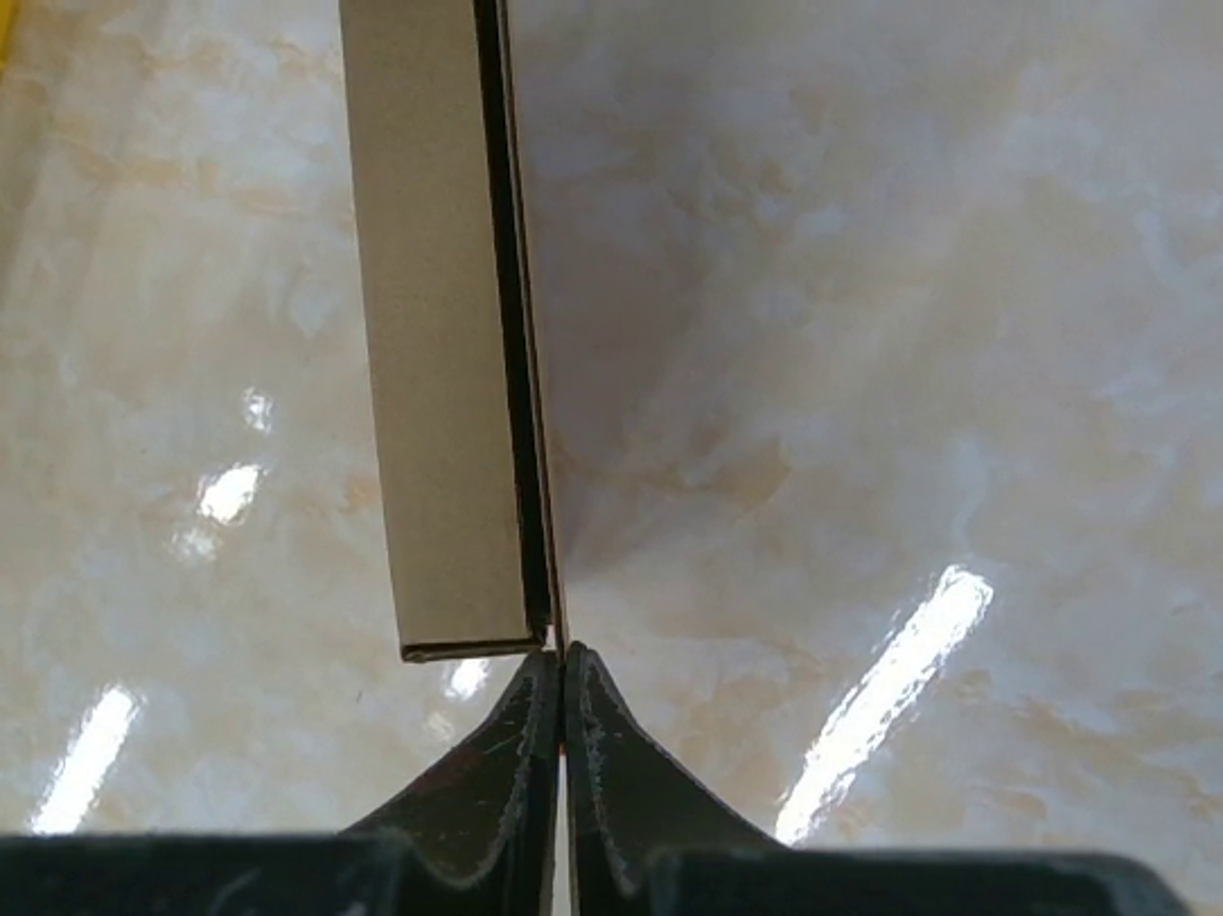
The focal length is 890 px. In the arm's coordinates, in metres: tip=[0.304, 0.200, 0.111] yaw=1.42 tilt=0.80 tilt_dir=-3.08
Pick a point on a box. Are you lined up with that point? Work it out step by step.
Box: pixel (429, 62)
Going straight down, the gripper lands at: (644, 589)
Gap right in the picture ≈ -0.027 m
Gap up in the picture ≈ 0.104 m
Picture right, in the arm's axes = (cos(yaw), sin(yaw)) = (cos(1.42), sin(1.42)) = (0.150, 0.989)
Picture up, in the arm's axes = (-sin(yaw), cos(yaw)) = (-0.989, 0.150)
Move = gap right * picture right + gap up * picture up = -0.027 * (0.150, 0.989) + 0.104 * (-0.989, 0.150) = (-0.107, -0.011) m
New position = tip + move = (0.304, 0.200) + (-0.107, -0.011) = (0.197, 0.189) m
Distance to move = sqrt((-0.107)^2 + (-0.011)^2) = 0.108 m
Lined up (within 0.02 m)? 0.108 >= 0.02, so no
